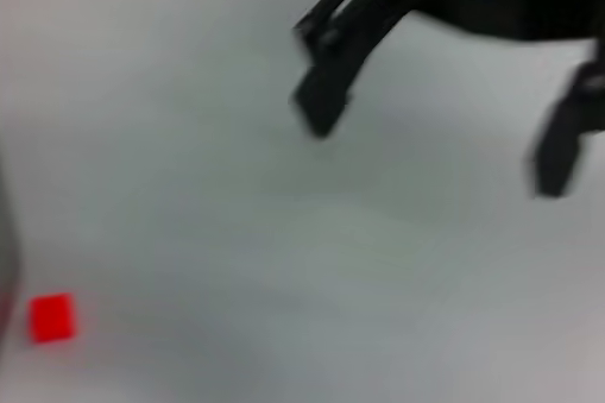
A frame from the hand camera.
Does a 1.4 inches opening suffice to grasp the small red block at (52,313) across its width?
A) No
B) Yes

B) Yes

